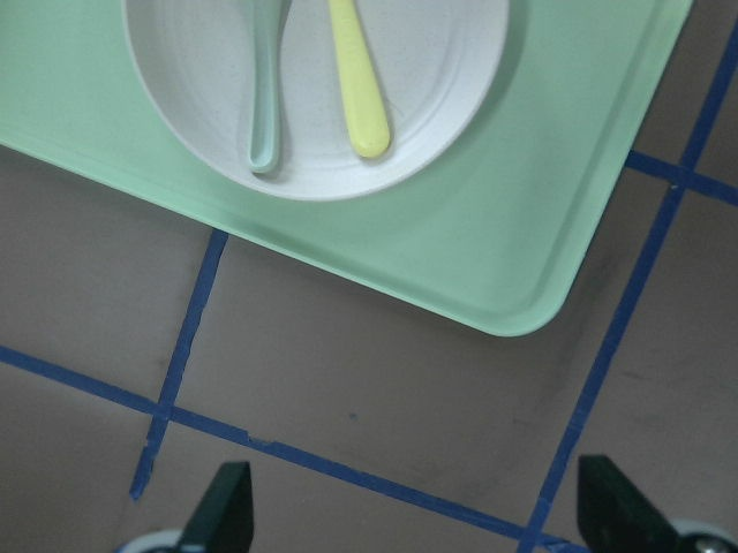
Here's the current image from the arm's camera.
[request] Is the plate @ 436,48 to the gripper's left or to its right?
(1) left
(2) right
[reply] 2
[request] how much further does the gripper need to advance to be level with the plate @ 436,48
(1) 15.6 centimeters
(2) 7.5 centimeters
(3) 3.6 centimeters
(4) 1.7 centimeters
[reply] 1
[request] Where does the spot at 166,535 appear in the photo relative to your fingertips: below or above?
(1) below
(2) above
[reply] 1
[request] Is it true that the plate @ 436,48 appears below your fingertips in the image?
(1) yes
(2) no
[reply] 2
